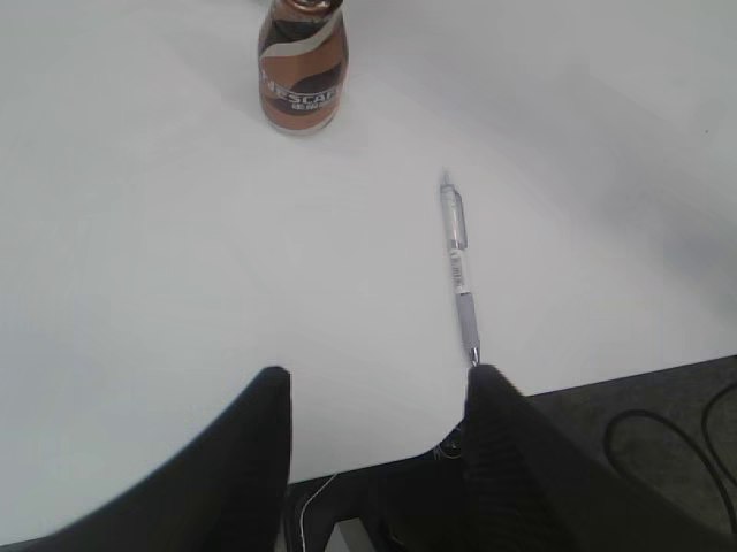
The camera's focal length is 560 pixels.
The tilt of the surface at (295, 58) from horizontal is 77°.
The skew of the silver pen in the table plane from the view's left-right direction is 84°.
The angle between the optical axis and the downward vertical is 15°.
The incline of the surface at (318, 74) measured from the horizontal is 78°.
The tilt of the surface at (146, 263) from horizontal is 0°.
